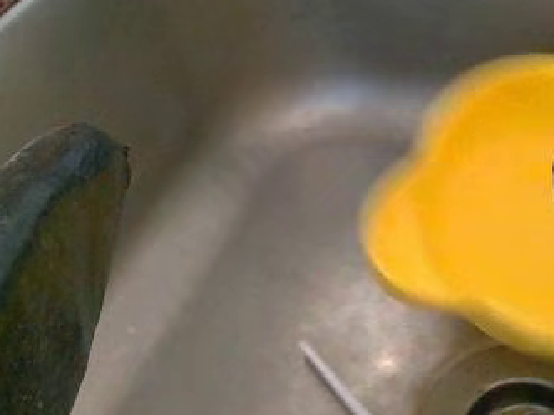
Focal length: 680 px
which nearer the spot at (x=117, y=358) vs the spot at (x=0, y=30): The spot at (x=0, y=30).
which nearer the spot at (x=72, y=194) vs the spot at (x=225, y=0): The spot at (x=72, y=194).
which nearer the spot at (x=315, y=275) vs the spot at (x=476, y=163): The spot at (x=476, y=163).
